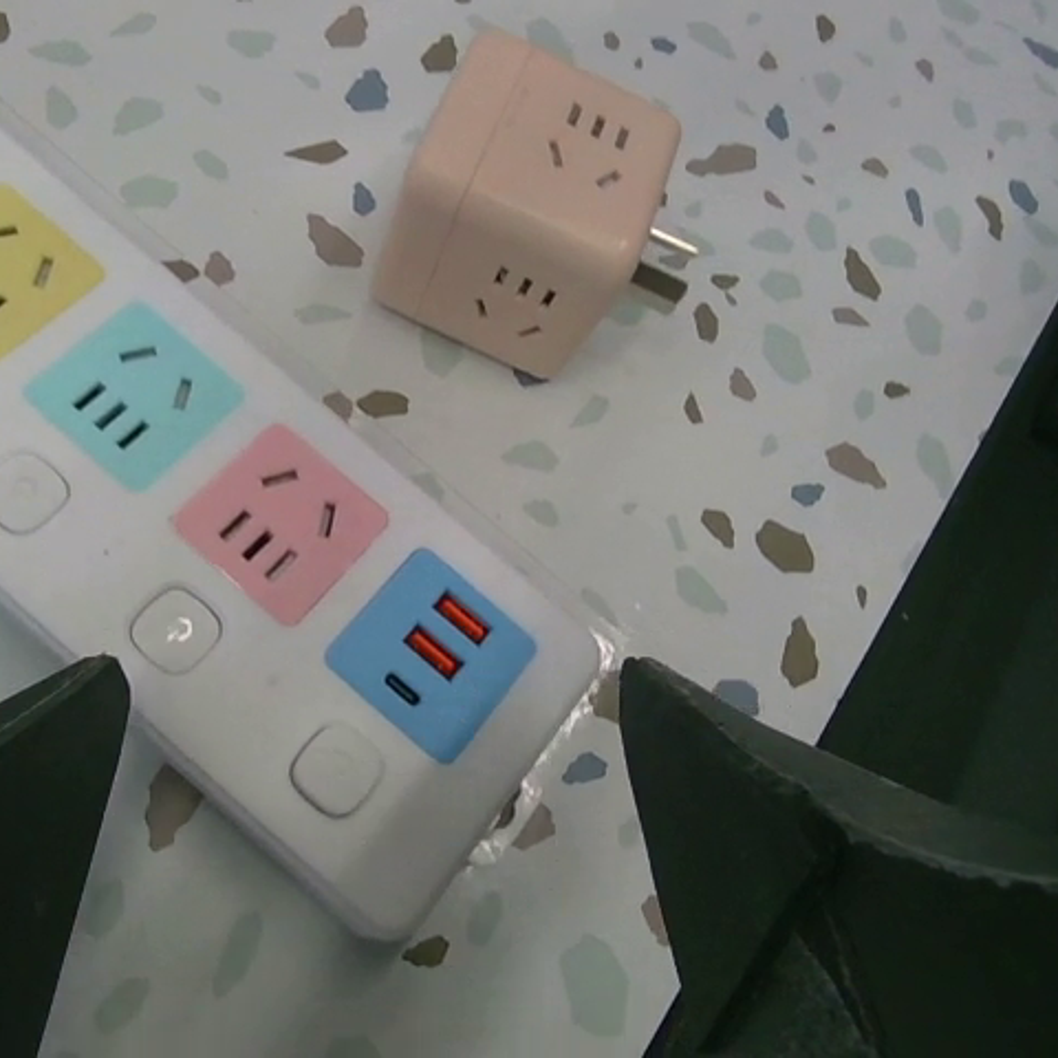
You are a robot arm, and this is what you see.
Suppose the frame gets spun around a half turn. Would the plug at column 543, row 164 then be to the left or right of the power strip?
Left

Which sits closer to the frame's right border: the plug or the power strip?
The plug

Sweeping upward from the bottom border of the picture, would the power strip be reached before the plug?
Yes

